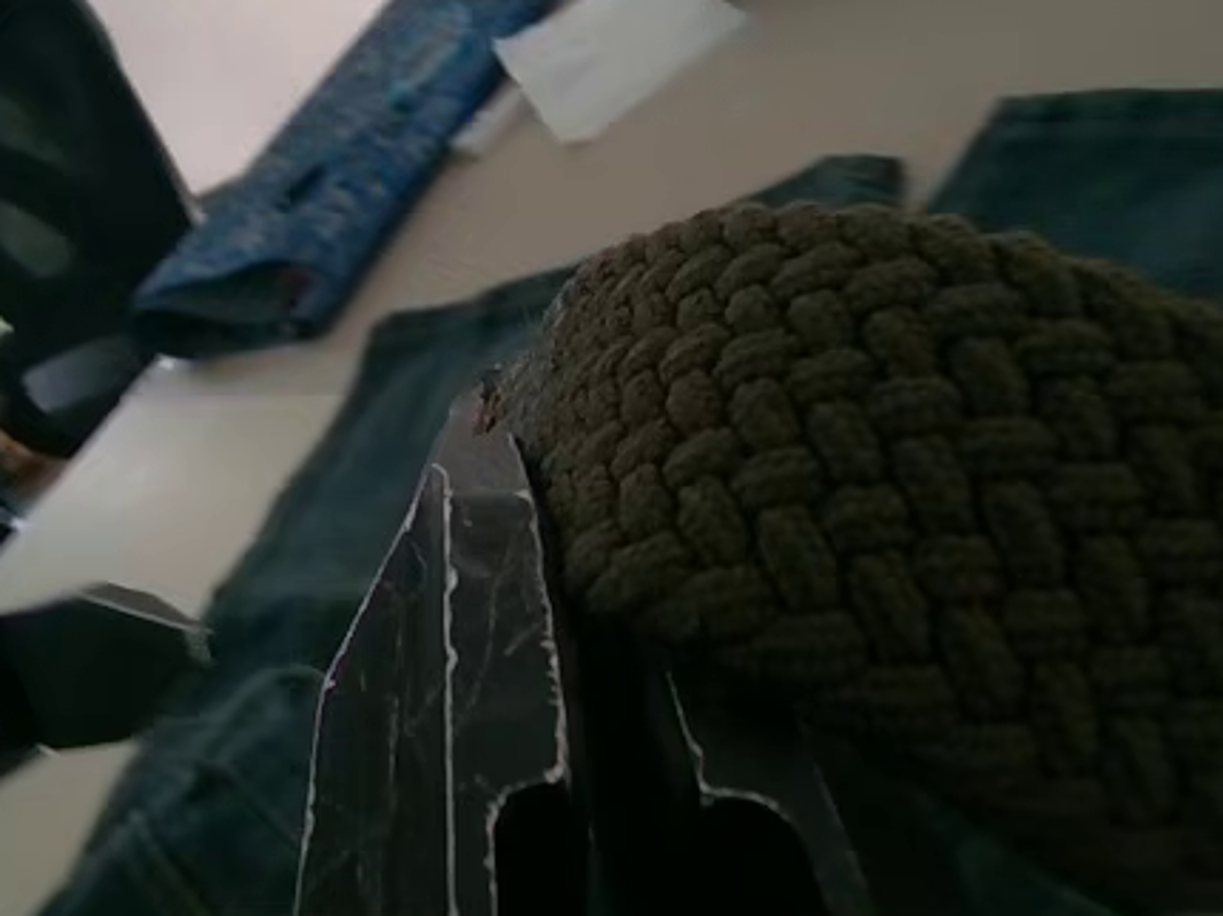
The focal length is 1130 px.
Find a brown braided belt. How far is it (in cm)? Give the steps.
Position in the image: (968, 490)
Opposite edges: (887, 757), (1124, 274)
Apparent span = sqrt((1124 - 887)^2 + (757 - 274)^2) = 538 px
Real span: about 3.2 cm
Distance from the camera = focal length * real span / apparent span = 1130 * 3.2 / 538 = 6.7 cm
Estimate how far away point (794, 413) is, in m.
0.067
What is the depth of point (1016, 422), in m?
0.063
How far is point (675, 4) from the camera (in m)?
0.623
